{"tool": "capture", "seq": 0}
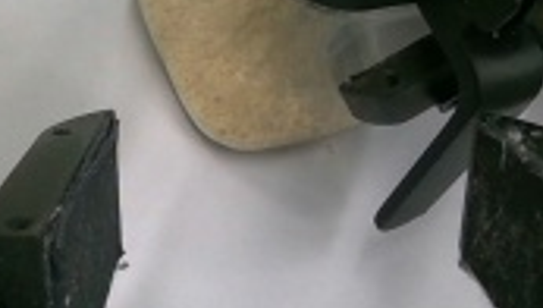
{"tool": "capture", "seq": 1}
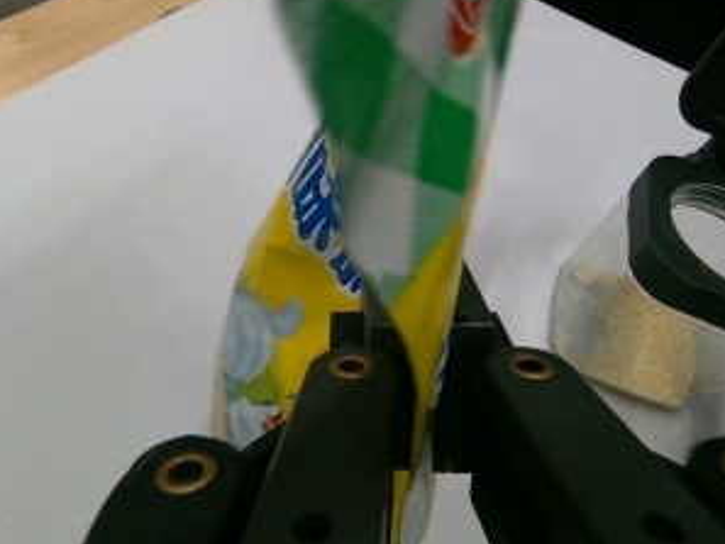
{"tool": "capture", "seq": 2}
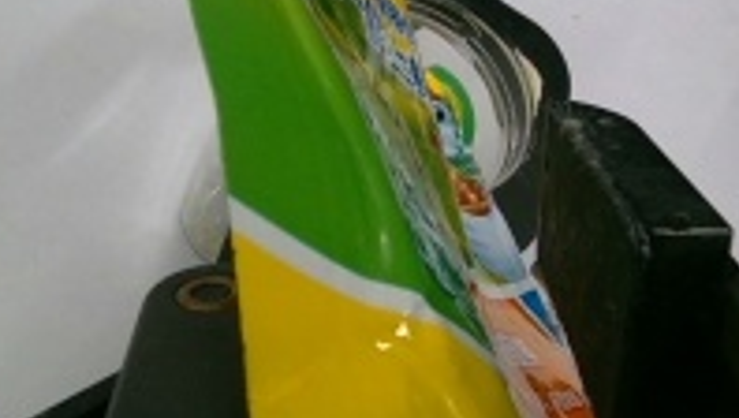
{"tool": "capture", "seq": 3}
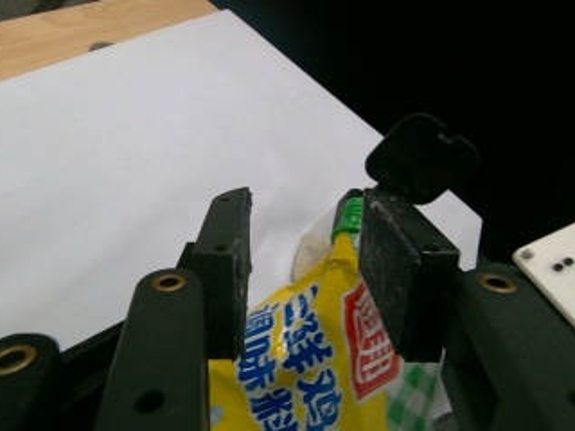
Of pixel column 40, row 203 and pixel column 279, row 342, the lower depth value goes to pixel column 279, row 342.
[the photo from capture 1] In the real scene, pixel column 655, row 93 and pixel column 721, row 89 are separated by 8.7 inches, point to point.
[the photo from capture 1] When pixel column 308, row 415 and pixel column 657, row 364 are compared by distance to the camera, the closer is pixel column 308, row 415.
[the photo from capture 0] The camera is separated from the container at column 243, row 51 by 6.7 inches.
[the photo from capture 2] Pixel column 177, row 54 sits 10.2 inches from the camera.
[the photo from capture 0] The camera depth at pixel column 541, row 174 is 3.5 inches.
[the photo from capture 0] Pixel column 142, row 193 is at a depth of 6.8 inches.
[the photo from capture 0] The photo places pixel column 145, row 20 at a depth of 7.5 inches.
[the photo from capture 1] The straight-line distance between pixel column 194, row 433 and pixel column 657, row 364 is 7.5 inches.
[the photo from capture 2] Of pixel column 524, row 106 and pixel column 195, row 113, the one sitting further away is pixel column 195, row 113.
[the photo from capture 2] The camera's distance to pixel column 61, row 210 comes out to 8.9 inches.
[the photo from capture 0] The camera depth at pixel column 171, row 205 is 6.9 inches.
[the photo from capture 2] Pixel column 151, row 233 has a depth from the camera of 9.3 inches.
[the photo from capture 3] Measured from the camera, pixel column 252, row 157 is 16.8 inches away.
